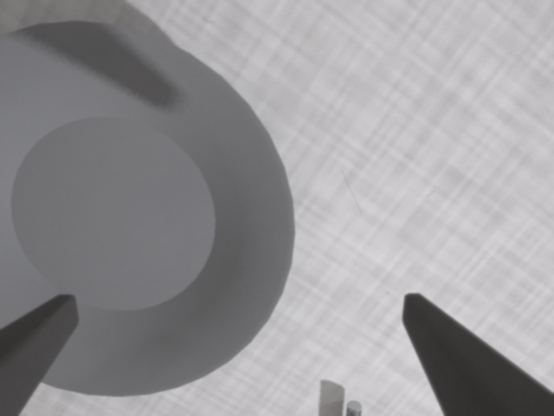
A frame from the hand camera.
Q1. For the log: distance between the spot at 482,80 and the plate @ 136,206?
A1. roughly 0.163 metres

Q2. is the plate @ 136,206 behind the spot at 125,32 depth-wise
True or false?
A2. true

Q3. distance camera the spot at 55,5
A3. The camera is 0.179 metres from the spot at 55,5.

